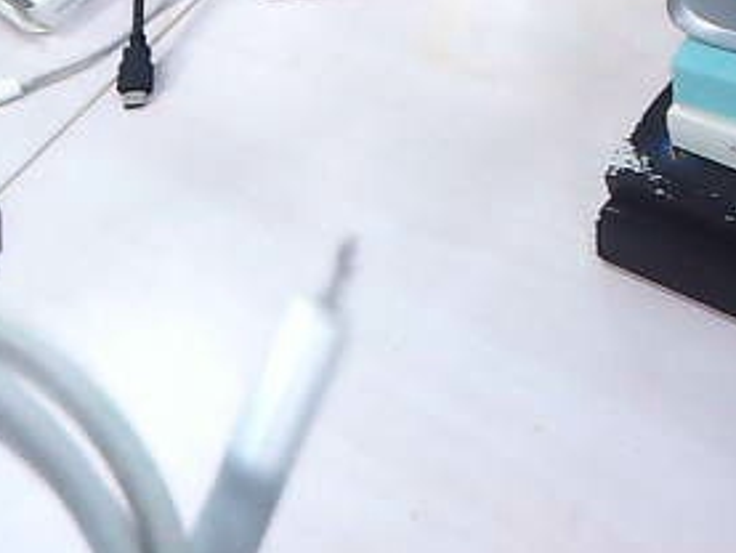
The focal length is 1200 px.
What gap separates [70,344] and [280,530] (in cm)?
15.7

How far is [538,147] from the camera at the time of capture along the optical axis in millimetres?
599

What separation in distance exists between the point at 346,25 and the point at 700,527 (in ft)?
1.15

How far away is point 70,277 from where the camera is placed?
2.048 feet

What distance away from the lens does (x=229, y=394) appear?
1.823 ft

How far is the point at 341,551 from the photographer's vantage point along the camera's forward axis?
0.50 meters

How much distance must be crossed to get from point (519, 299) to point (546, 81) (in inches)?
5.42

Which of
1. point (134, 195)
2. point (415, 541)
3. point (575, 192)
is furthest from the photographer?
point (134, 195)

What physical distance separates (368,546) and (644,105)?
0.843 ft

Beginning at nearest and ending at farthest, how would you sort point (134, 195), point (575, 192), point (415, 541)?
point (415, 541)
point (575, 192)
point (134, 195)

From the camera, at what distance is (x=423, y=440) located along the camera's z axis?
0.52m

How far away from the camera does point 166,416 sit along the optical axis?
1.827 ft

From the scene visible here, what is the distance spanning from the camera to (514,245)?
56.7cm

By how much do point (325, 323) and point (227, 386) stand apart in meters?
0.05

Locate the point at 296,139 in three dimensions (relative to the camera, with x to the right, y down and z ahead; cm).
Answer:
(-3.8, -7.3, 64.5)

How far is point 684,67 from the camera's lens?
0.48m

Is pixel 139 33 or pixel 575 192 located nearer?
pixel 575 192

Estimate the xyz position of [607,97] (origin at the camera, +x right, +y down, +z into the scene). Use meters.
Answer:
(0.120, -0.090, 0.609)

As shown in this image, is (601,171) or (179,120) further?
(179,120)

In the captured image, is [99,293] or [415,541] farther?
[99,293]

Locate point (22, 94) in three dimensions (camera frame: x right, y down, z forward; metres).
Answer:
(-0.213, -0.111, 0.727)

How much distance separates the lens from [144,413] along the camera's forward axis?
0.56 m

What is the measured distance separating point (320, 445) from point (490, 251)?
0.12m
